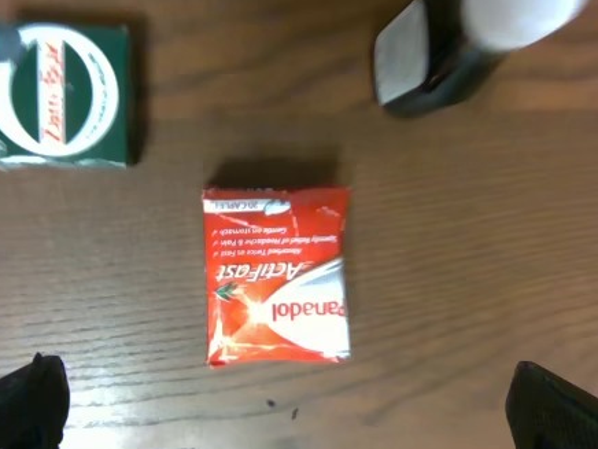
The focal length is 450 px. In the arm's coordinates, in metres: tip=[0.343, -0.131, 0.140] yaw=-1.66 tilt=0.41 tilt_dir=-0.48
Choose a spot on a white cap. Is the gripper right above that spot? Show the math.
White cap: at (512, 14)
Going straight down, the gripper lands at: (247, 294)
Gap right in the image ≈ 0.077 m
Gap up in the image ≈ 0.101 m
Image right, in the arm's axes = (cos(yaw), sin(yaw)) = (cos(-1.66), sin(-1.66)) = (-0.089, -0.996)
Image up, in the arm's axes = (-sin(yaw), cos(yaw)) = (0.996, -0.089)
Move = gap right × image right + gap up × image up = 0.077 × (-0.089, -0.996) + 0.101 × (0.996, -0.089) = (0.094, -0.086) m
New position = tip + move = (0.343, -0.131) + (0.094, -0.086) = (0.437, -0.217) m
Length of the move = √(0.094² + (-0.086)²) = 0.127 m
Lined up (within 0.02 m)? 0.127 ≥ 0.02, so no
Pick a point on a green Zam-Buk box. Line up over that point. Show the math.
Green Zam-Buk box: at (54, 63)
Going straight down, the gripper lands at: (247, 294)
Gap right in the image ≈ -0.084 m
Gap up in the image ≈ 0.103 m
Image right, in the arm's axes = (cos(yaw), sin(yaw)) = (cos(-1.66), sin(-1.66)) = (-0.089, -0.996)
Image up, in the arm's axes = (-sin(yaw), cos(yaw)) = (0.996, -0.089)
Move = gap right × image right + gap up × image up = -0.084 × (-0.089, -0.996) + 0.103 × (0.996, -0.089) = (0.110, 0.074) m
New position = tip + move = (0.343, -0.131) + (0.110, 0.074) = (0.453, -0.057) m
Length of the move = √(0.110² + 0.074²) = 0.133 m
Lined up before moving (within 0.02 m)? 0.133 ≥ 0.02, so no
